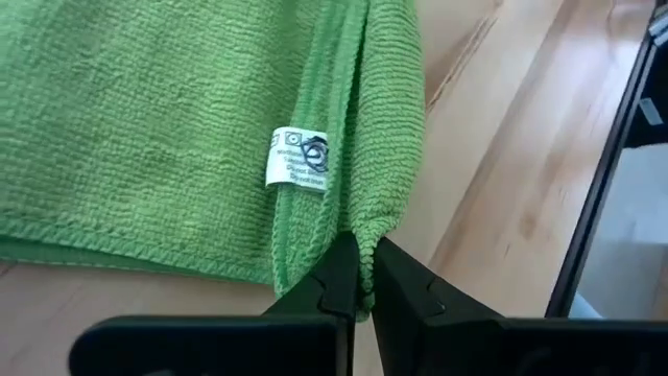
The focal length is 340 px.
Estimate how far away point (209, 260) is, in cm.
10.5
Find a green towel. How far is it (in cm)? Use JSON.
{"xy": [153, 87], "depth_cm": 10.4}
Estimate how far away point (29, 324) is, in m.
0.089
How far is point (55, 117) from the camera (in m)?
0.091
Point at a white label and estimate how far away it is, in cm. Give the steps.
Location: (297, 151)
Opposite edges: (269, 154), (326, 162)
Size in the image = sqrt((326 - 269)**2 + (162 - 154)**2) = 58 px
Physical size ~ 1.9 cm
Depth = focal length * physical size / size in the image = 340 * 1.9 / 58 = 11.1 cm
